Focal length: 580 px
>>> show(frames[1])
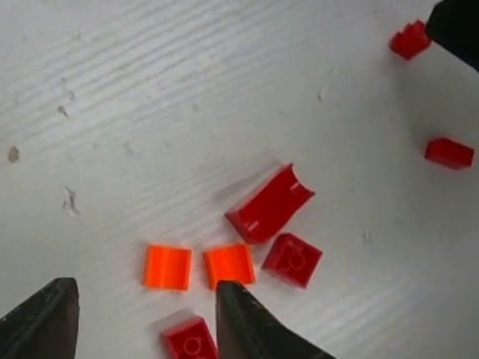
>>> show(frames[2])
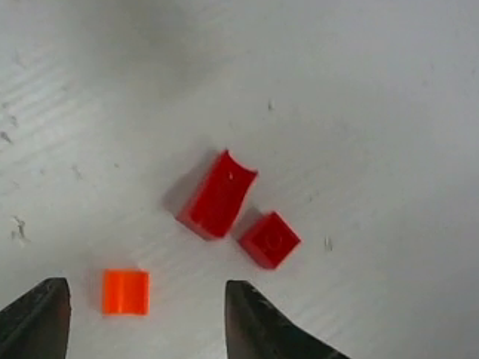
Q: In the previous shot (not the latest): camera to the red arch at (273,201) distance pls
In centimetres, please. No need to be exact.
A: Roughly 22 cm.
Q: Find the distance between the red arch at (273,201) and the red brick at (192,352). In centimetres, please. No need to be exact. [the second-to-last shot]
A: Roughly 6 cm.
